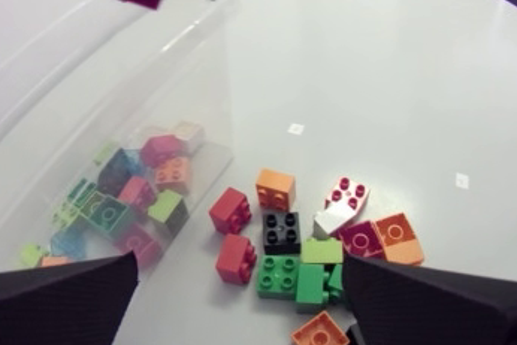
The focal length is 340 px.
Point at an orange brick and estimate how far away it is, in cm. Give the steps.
Position in the image: (274, 184)
Endpoints: (255, 186), (293, 194)
Apparent size = √((293 − 255)² + (194 − 186)²) = 39 px
Real size ≈ 3.5 cm
Distance from the camera = focal length × real size ÷ apparent size = 340 × 3.5 ÷ 39 = 30.5 cm
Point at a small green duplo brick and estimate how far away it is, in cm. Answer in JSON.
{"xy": [310, 291], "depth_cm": 23.3}
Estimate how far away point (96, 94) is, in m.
0.345
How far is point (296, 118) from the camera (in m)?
0.390
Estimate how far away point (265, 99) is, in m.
0.421
